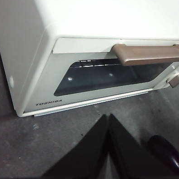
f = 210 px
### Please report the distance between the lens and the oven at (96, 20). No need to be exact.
Close to 23 cm.

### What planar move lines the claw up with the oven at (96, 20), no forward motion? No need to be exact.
Shift it 1 cm left and 4 cm up.

